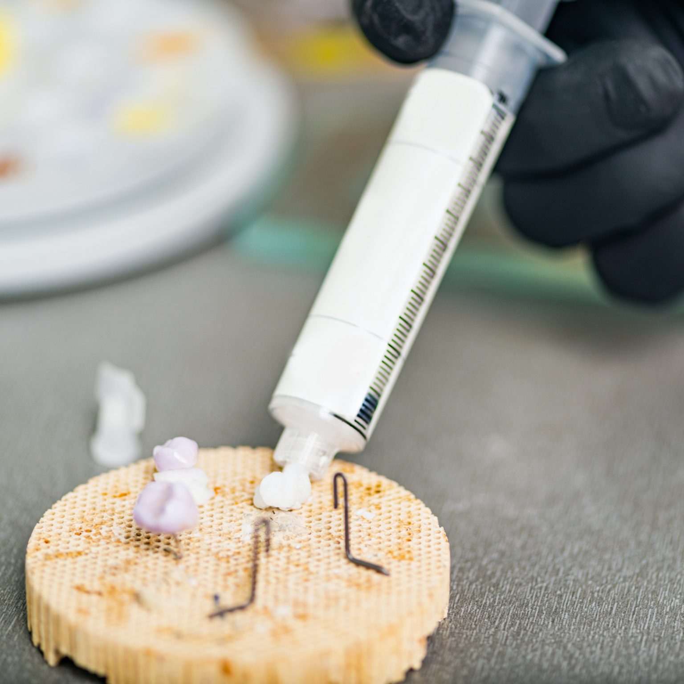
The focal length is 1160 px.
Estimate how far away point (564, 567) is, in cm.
21.2
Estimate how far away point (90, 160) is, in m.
0.298
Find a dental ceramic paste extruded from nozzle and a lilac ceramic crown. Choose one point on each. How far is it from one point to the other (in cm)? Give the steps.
Dental ceramic paste extruded from nozzle: at (284, 488), depth ≈ 19.9 cm
Lilac ceramic crown: at (165, 508), depth ≈ 18.6 cm
Difference across the image ≈ 1.8 cm
Depth difference = 19.9 − 18.6 = 1.3 cm
Total distance = √(difference across the image² + depth difference²) = √(1.8² + 1.3²) = 2.2 cm
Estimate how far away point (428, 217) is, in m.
0.213
